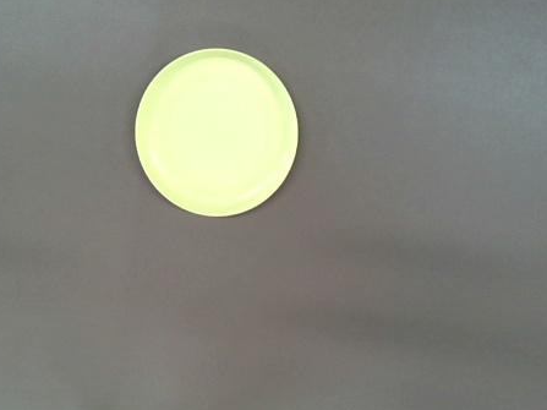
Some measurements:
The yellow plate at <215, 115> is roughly 0.183 meters across.
